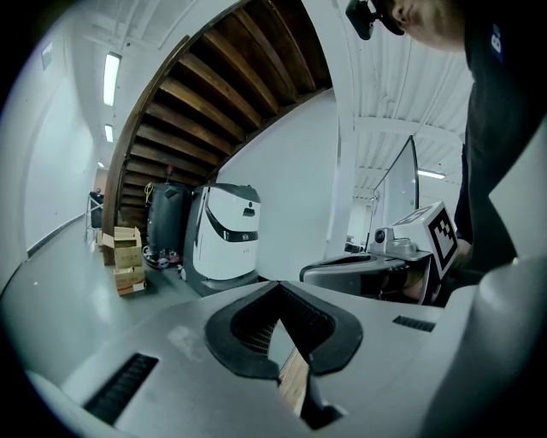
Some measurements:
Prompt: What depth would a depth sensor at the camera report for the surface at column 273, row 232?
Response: 1.46 m

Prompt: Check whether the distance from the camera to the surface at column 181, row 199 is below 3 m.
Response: yes

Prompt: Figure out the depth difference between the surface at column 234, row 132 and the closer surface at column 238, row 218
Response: 0.31 m

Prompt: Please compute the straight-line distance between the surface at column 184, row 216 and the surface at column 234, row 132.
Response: 1.29 m

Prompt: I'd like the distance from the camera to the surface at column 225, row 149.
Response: 1.59 m

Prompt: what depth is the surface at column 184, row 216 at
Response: 1.52 m

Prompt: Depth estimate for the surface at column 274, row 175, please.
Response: 1.51 m

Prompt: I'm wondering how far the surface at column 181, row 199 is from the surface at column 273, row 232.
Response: 1.26 m

